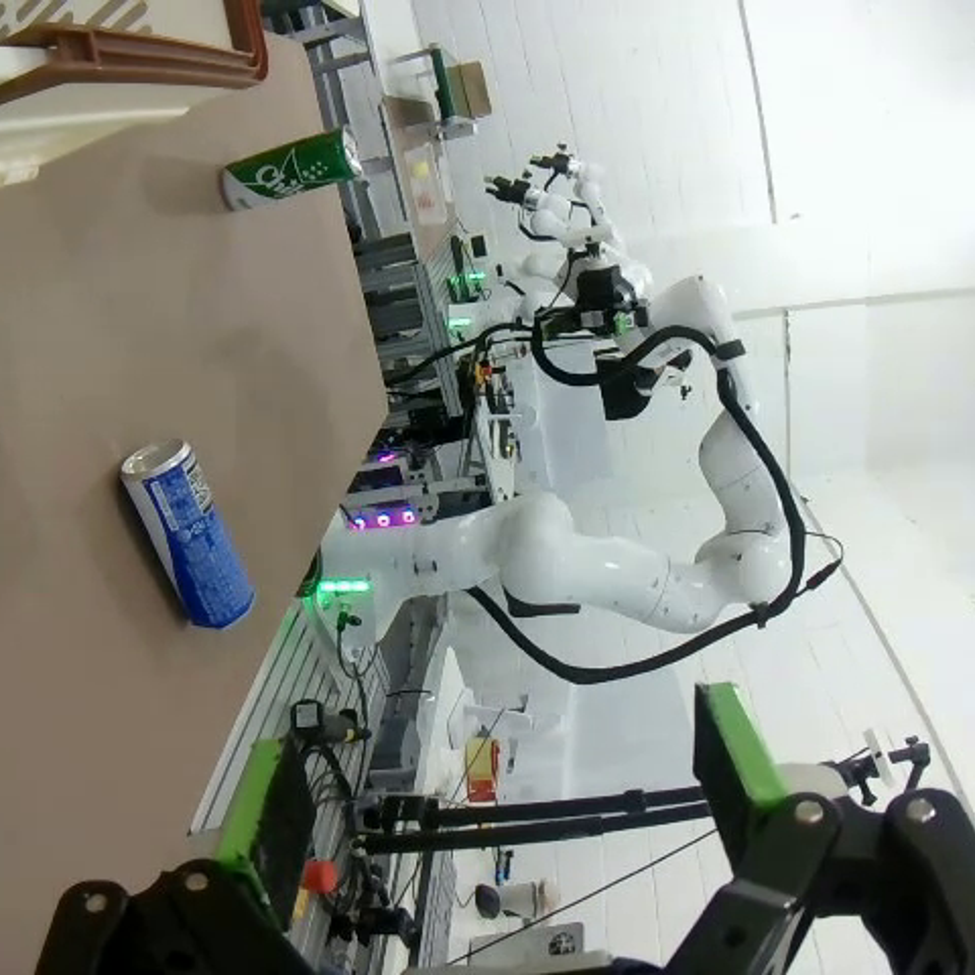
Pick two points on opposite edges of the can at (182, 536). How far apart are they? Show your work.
Actual size ≈ 4.8 cm
Opposite edges: (157, 549), (220, 519)
Apparent size = sqrt((220 - 157)^2 + (549 - 519)^2) = 70 px
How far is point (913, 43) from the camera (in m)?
2.93
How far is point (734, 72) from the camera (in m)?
3.21
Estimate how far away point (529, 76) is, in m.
3.35
